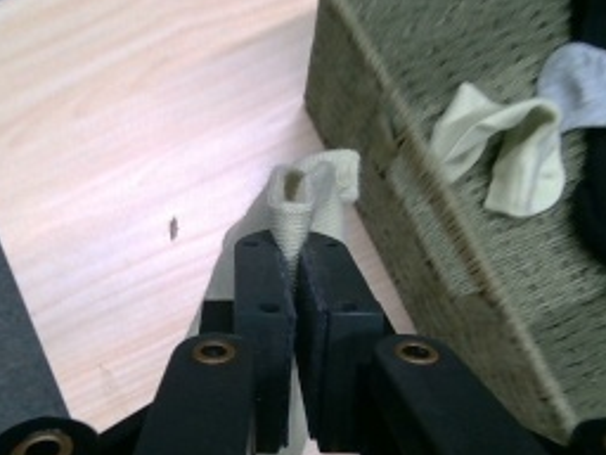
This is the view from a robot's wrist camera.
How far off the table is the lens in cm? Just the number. 34.4
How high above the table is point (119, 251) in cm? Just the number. 0.0
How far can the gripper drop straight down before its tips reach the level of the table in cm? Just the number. 23.4
